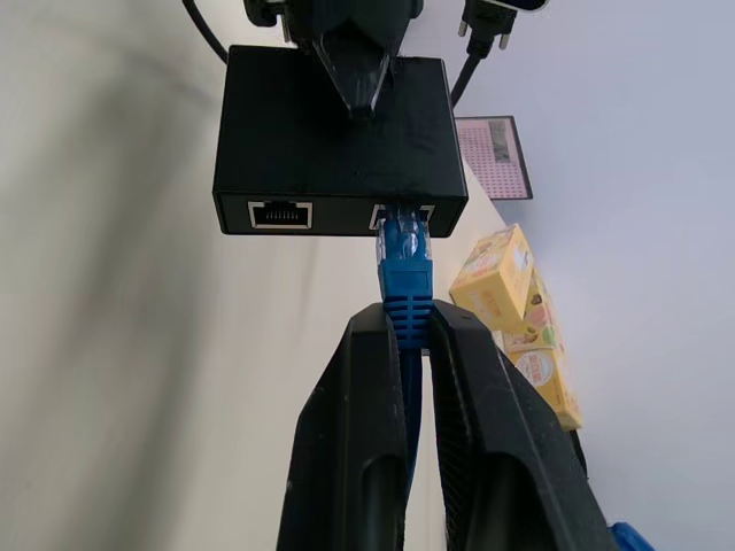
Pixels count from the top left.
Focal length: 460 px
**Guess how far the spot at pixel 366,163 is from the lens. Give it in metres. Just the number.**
0.115

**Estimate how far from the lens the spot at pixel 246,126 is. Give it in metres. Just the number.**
0.117

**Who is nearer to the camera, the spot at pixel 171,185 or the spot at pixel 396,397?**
spot at pixel 396,397

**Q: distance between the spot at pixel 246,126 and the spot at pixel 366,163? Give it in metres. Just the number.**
0.033

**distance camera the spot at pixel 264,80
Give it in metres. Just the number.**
0.122

